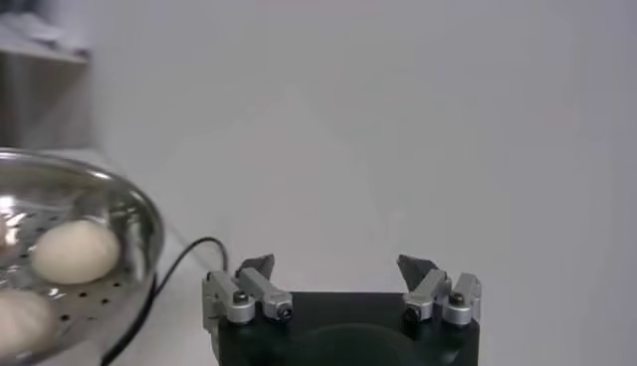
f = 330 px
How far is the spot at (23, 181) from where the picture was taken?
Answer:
around 39.5 centimetres
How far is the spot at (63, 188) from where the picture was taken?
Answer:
around 40.8 centimetres
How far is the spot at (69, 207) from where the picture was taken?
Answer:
around 41.4 centimetres
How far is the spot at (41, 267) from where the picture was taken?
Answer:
around 32.9 centimetres
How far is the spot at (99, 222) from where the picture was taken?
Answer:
around 40.2 centimetres
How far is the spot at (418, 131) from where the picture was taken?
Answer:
around 36.6 centimetres
